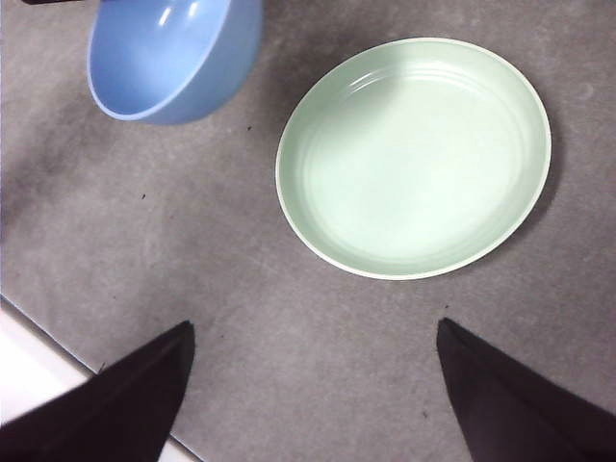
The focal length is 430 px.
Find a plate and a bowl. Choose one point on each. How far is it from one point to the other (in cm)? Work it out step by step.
Plate: pixel (414, 159), depth ≈ 34.0 cm
Bowl: pixel (174, 58), depth ≈ 33.2 cm
Difference across the image ≈ 19.9 cm
Depth difference = 34.0 − 33.2 = 0.8 cm
Total distance = √(difference across the image² + depth difference²) = √(19.9² + 0.8²) = 19.9 cm
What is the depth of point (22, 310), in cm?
42.2
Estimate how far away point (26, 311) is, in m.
0.42
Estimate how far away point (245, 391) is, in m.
0.33
